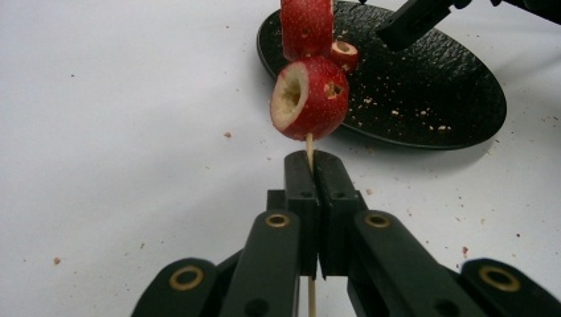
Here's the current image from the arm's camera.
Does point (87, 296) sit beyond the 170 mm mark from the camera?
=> no
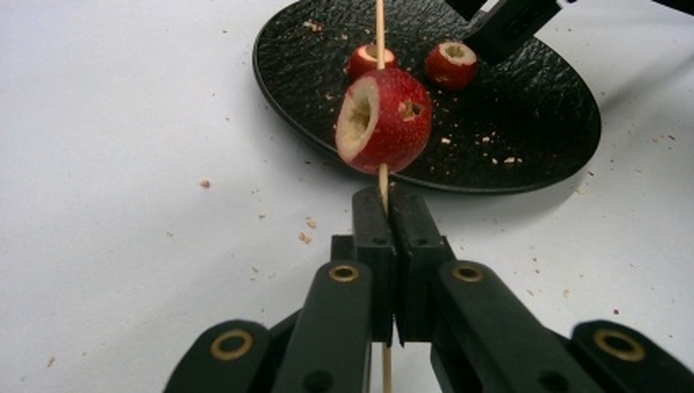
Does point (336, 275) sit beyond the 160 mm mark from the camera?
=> no
